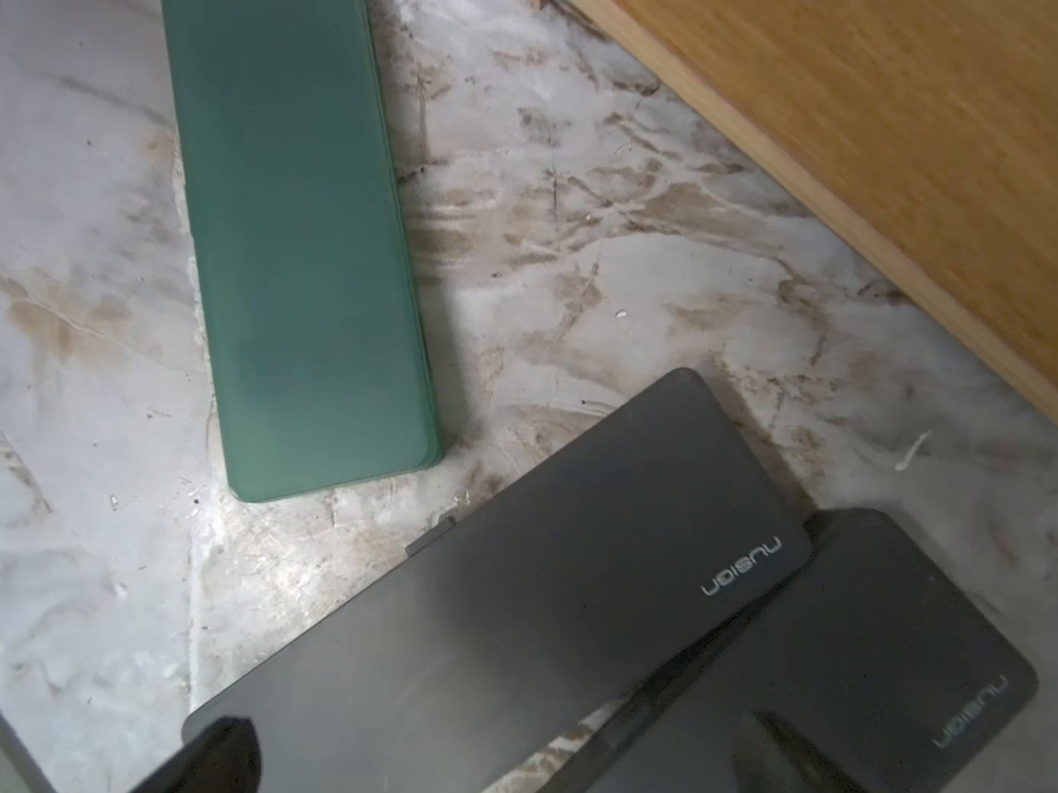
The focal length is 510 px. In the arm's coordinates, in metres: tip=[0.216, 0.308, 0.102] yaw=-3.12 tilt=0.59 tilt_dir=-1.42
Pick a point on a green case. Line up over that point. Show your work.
Green case: at (306, 279)
Spot straight below the gripper: (519, 655)
Error right in the image ≈ -0.074 m
Error up in the image ≈ 0.114 m
Image right, in the arm's axes = (cos(yaw), sin(yaw)) = (cos(-3.12), sin(-3.12)) = (-1.000, -0.022)
Image up, in the arm's axes = (-sin(yaw), cos(yaw)) = (0.022, -1.000)
Move = error right × image right + error up × image up = -0.074 × (-1.000, -0.022) + 0.114 × (0.022, -1.000) = (0.077, -0.112) m
New position = tip + move = (0.216, 0.308) + (0.077, -0.112) = (0.293, 0.196) m
Distance to move = √(0.077² + (-0.112)²) = 0.136 m
Lined up already (within 0.02 m)? 0.136 ≥ 0.02, so no
